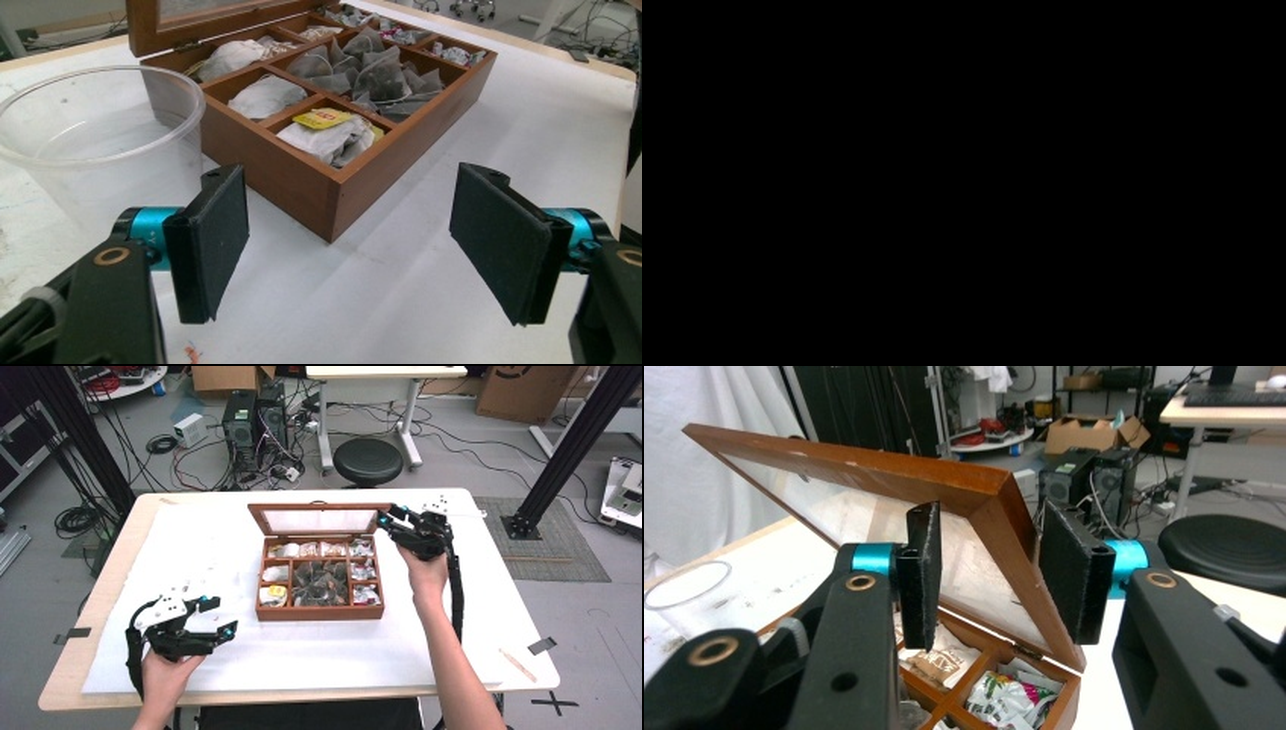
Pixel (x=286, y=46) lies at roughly 30 centimetres from the camera.
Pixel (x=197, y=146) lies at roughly 13 centimetres from the camera.
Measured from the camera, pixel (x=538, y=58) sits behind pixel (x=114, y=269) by 40 centimetres.
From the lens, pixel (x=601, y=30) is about 269 centimetres away.
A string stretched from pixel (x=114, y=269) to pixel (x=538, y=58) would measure 57 centimetres.
